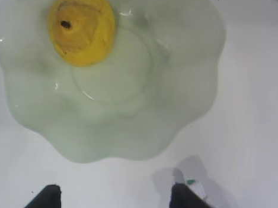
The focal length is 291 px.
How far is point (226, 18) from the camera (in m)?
0.32
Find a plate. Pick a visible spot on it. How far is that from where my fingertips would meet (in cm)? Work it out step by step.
Where the fingertips would meet: pixel (115, 205), depth ≈ 12.0 cm
Plate: pixel (115, 114), depth ≈ 33.0 cm
Forward = object depth - fingertip depth = 33.0 - 12.0 = 21.0 cm
Right of the fingertips ≈ 0.5 cm
Down from the fingertips ≈ -4.8 cm
Distance = √(forward² + right² + down²) = √(21.0² + 0.5² + (-4.8)²) = 21.5 cm
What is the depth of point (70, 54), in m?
0.27
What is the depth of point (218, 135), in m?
0.33
